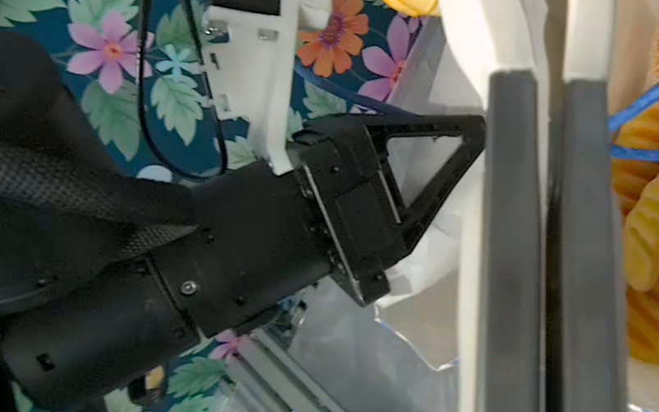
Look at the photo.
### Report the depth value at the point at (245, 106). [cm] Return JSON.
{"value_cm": 25.7}

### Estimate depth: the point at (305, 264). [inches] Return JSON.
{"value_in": 9.9}

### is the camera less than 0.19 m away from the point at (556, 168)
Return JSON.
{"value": true}

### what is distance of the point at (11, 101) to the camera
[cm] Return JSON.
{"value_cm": 18.9}

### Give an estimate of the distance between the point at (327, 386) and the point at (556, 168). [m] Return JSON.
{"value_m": 0.635}

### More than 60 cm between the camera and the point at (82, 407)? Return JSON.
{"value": false}

